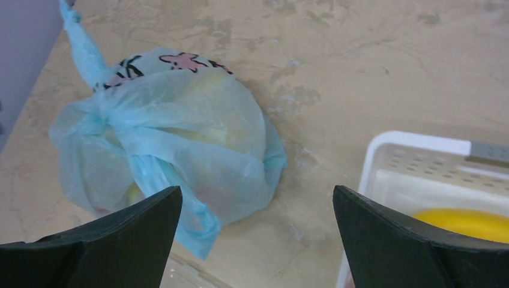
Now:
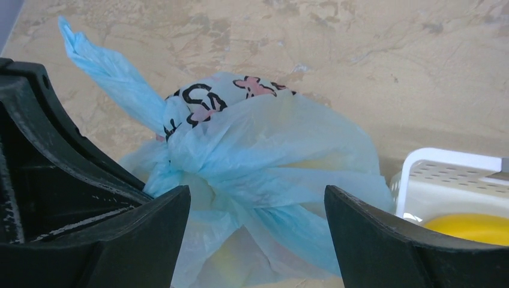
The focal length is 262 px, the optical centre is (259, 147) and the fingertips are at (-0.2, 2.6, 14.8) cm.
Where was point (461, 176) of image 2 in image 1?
[437, 165]
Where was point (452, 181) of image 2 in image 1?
[435, 172]
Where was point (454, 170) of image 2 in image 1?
[424, 156]
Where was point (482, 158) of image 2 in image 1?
[452, 141]
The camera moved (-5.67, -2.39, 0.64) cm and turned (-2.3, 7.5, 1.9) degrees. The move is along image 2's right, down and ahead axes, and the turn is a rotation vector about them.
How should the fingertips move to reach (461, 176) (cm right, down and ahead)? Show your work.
Same point in image 1: (437, 165)
Lens distortion: small
With the camera's turn undone = (437, 165) rotated by (2.3, -7.5, -1.9) degrees = (391, 149)
Disparity in x = 391 - 461 = -70 px
Pixels from centre = 391 - 259 = 132 px
Depth = (focal length · move right - pixels from centre · move ahead) / disparity = (262 · (-5.67) - 132 · 0.64) / (-70) = (-1485.54 - 84.48) / (-70) = -1570.02 / (-70) = 22.4 cm
Right of the camera ≈ 17.6 cm
Down from the camera ≈ 2.5 cm
Offset = (right, down, depth) - fingertips = (17.6, 2.5, 22.4) - (-0.2, 2.6, 14.8) = (17.8, -0.1, 7.6) cm
Is that point where the fingertips would close? no
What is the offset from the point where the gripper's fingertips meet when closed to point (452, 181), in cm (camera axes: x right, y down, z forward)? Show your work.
Same point in image 1: (435, 172)
Lens distortion: small
With the camera's turn undone = (435, 172) rotated by (2.3, -7.5, -1.9) degrees = (389, 155)
Disparity in x = 389 - 452 = -63 px
Pixels from centre = 389 - 259 = 130 px
Depth = (focal length · move right - pixels from centre · move ahead) / disparity = (262 · (-5.67) - 130 · 0.64) / (-63) = (-1485.54 - 83.2) / (-63) = -1568.74 / (-63) = 24.9 cm
Right of the camera ≈ 18.7 cm
Down from the camera ≈ 3.3 cm
Offset = (right, down, depth) - fingertips = (18.7, 3.3, 24.9) - (-0.2, 2.6, 14.8) = (18.9, 0.7, 10.1) cm
Is that point where the fingertips would close? no
